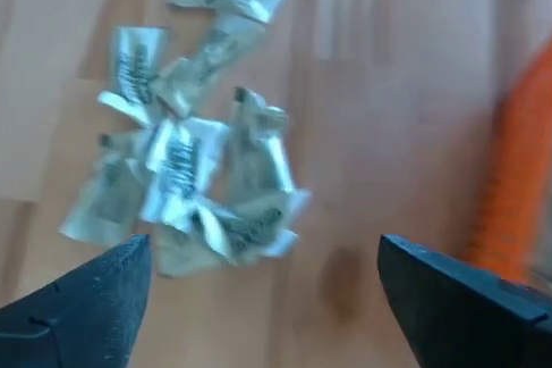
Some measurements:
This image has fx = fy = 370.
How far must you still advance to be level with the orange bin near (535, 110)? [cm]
4.5 cm

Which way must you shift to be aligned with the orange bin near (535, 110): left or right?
right

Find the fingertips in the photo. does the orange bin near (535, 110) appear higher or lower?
higher

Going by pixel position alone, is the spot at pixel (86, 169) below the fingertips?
no

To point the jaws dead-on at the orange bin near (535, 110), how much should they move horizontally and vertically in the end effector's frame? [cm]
right: 10.5 cm and up: 3.3 cm

